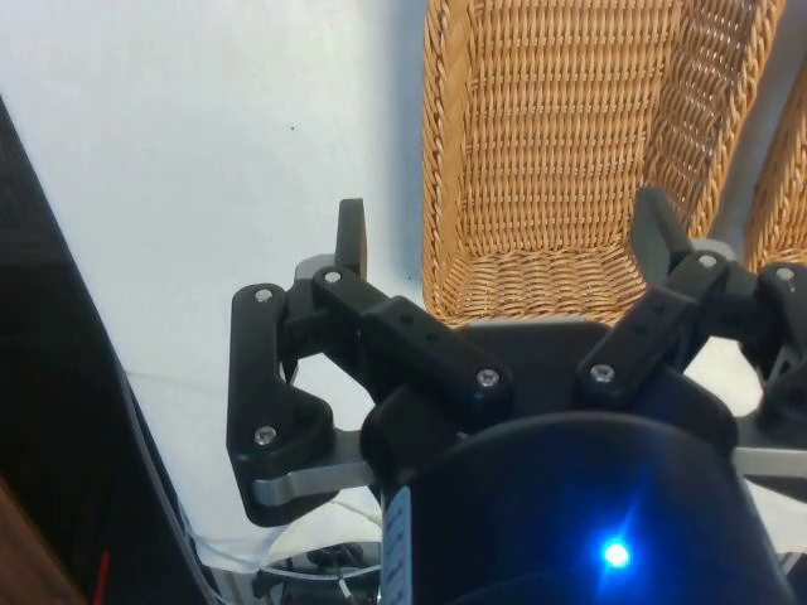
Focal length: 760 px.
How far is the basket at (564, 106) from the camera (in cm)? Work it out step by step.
Physical size ≈ 19.6 cm
Edges: (424, 162), (728, 162)
Apparent size = 728 - 424 = 304 px
Depth = focal length * physical size / apparent size = 760 * 19.6 / 304 = 49.0 cm
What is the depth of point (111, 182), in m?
0.555
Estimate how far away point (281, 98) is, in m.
0.516
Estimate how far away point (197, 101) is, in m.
0.514
